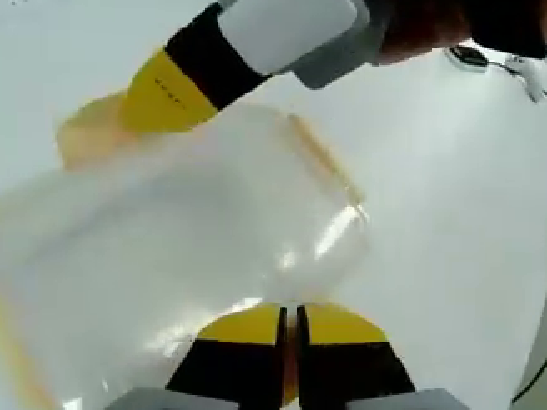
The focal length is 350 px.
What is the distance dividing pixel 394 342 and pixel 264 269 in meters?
0.11

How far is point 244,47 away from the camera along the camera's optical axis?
75 millimetres

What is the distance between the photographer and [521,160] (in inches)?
16.23

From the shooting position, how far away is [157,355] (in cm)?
17.6

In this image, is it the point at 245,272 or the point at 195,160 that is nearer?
the point at 245,272

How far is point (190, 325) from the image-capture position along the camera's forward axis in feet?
0.63

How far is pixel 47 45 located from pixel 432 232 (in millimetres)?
375

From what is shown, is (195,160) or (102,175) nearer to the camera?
(102,175)

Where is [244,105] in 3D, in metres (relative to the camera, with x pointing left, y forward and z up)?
(0.025, 0.281, 0.081)

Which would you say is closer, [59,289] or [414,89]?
[59,289]

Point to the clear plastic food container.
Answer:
(174, 254)

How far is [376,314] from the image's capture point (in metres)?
0.23

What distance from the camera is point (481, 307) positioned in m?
0.26

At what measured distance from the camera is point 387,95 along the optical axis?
36.2 cm

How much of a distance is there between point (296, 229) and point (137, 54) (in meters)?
0.20

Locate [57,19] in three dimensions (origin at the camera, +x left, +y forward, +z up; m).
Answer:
(0.210, 0.253, 0.163)

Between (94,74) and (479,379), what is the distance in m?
0.40

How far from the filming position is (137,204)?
0.21m
